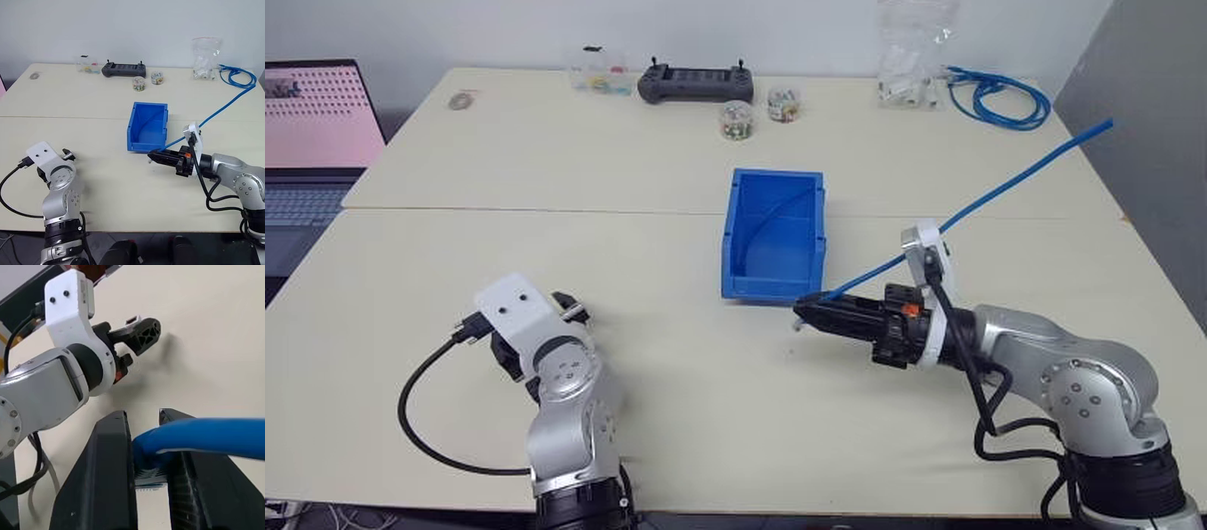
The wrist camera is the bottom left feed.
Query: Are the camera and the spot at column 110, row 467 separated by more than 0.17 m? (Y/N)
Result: N
